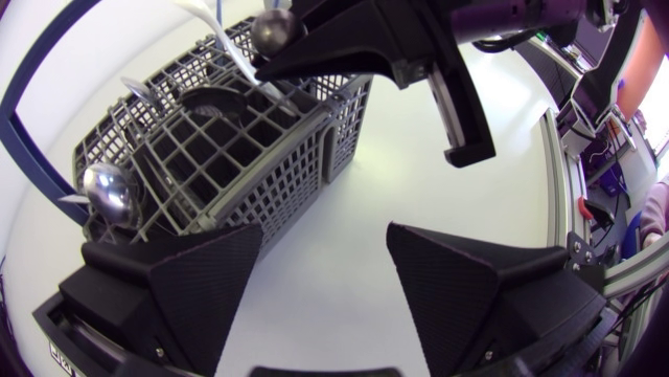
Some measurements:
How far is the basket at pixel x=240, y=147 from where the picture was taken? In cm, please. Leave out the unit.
12.0
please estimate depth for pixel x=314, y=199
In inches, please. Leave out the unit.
8.7
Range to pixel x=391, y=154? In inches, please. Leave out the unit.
10.2
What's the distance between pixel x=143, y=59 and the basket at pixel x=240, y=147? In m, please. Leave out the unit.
0.515
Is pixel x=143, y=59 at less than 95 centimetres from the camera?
yes
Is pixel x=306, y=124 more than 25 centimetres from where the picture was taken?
no
